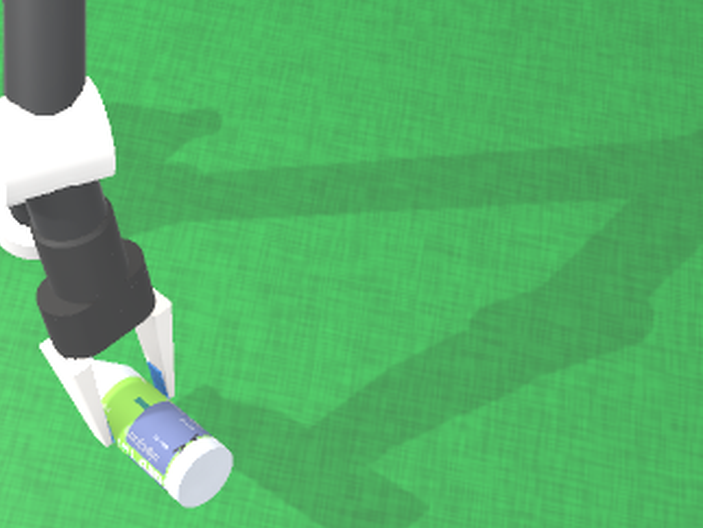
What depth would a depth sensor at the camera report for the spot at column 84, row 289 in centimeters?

92.3 centimetres.

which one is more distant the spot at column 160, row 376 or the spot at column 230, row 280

The spot at column 230, row 280.

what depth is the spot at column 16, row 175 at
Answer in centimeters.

82.6 centimetres.

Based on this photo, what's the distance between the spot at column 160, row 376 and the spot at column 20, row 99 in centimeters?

31.5 centimetres.

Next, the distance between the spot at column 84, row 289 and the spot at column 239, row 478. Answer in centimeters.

36.1 centimetres.

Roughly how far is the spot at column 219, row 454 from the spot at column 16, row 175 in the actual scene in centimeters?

31.2 centimetres.

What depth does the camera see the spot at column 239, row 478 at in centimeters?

122.1 centimetres.

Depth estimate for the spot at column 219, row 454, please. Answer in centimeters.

102.8 centimetres.

